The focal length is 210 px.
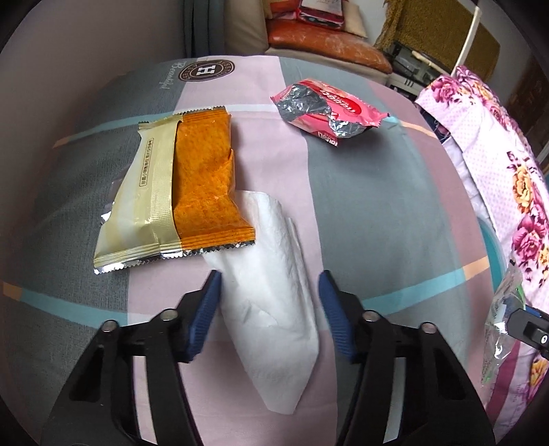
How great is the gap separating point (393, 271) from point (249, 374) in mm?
123

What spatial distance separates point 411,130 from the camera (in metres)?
0.22

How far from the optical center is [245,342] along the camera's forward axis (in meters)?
0.11

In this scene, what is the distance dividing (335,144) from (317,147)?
28mm

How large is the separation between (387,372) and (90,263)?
18.6 cm

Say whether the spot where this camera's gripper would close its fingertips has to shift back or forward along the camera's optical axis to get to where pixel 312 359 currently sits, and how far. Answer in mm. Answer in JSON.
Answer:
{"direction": "back", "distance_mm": 25}

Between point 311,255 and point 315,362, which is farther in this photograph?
point 311,255

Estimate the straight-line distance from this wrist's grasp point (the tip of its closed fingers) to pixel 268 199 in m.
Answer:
0.05

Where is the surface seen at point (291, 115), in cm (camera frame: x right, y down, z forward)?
(2.0, -9.6, 16.9)

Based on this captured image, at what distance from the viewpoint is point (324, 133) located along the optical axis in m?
0.15

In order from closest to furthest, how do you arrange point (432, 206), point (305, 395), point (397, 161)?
1. point (305, 395)
2. point (432, 206)
3. point (397, 161)

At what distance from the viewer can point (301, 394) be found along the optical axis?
95 mm

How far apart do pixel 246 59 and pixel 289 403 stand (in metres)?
0.41

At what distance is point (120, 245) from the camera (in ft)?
0.35

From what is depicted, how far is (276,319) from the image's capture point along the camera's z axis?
0.380 feet

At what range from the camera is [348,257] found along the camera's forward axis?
0.455 feet

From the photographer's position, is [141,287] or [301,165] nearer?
[141,287]

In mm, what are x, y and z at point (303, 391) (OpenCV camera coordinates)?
(21, 101, 97)

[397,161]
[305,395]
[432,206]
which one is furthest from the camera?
[397,161]

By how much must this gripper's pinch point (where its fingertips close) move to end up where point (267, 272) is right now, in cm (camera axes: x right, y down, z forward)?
(0.0, -0.5, -0.3)

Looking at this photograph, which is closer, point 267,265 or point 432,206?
point 267,265

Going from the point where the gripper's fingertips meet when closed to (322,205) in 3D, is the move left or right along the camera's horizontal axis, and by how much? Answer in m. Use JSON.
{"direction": "right", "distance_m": 0.041}

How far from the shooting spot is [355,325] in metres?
0.07

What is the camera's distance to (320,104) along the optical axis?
148 millimetres

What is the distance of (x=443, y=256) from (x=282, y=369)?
16.9 centimetres

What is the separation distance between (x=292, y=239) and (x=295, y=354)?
74 millimetres

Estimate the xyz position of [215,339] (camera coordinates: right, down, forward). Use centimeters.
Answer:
(-3.1, 6.8, 10.7)
